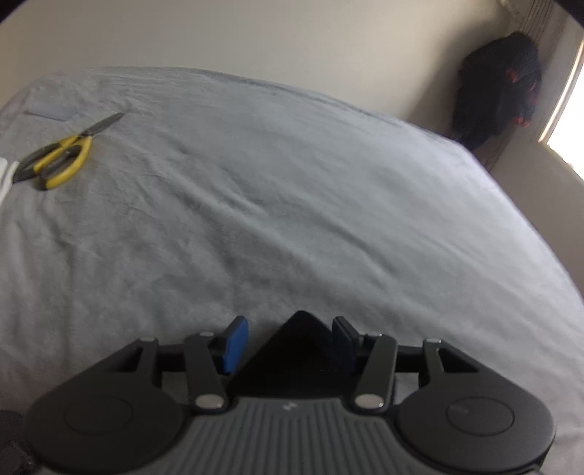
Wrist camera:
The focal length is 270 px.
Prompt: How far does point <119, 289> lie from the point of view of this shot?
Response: 6.0 in

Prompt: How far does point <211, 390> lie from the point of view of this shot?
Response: 2.5 in

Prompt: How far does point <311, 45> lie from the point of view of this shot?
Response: 41.1 in

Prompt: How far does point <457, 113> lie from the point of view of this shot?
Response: 56.0 in

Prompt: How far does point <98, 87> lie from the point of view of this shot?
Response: 13.9 in

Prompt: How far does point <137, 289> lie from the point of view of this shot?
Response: 6.2 in

